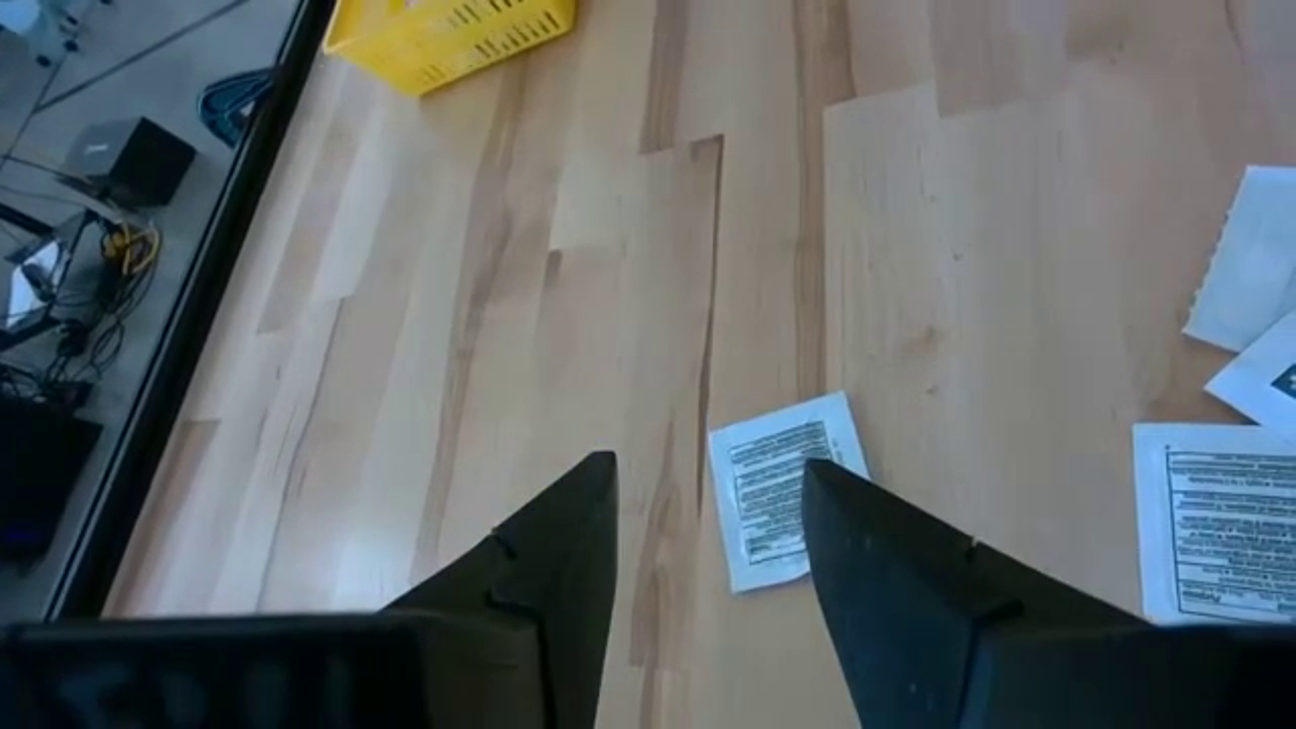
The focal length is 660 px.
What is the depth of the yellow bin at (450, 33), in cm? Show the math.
True size: about 11.7 cm
Edges: (325, 48), (527, 48)
Apparent size = 527 - 325 = 202 px
Depth = focal length * true size / apparent size = 660 * 11.7 / 202 = 38.2 cm
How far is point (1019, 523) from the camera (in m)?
0.183
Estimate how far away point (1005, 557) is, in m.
0.072
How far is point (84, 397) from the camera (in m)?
2.327
